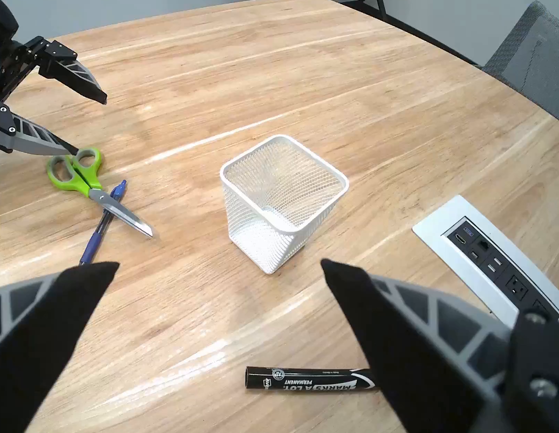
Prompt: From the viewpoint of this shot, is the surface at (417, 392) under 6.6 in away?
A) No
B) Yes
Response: B)

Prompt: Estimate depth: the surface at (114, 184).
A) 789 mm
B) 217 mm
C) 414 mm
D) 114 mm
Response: C)

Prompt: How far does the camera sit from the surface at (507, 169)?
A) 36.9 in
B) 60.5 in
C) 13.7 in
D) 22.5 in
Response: D)

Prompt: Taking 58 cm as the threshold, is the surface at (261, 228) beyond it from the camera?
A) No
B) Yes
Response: A)

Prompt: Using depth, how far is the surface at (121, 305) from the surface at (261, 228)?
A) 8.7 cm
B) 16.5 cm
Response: B)

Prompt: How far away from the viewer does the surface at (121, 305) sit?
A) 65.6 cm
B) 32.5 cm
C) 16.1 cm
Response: B)

